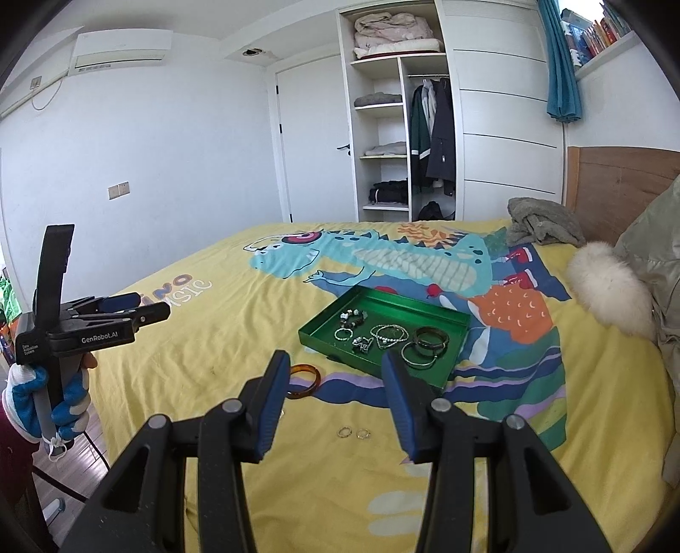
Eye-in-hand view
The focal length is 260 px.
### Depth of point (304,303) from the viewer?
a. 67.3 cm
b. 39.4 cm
a

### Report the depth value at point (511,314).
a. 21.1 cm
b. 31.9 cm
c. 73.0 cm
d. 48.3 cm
d

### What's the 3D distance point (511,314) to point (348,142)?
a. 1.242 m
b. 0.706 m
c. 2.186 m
c

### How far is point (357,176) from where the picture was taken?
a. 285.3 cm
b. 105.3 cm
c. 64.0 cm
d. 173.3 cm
d

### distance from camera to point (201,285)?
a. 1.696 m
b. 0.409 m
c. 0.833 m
c

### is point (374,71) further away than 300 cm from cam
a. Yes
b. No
b

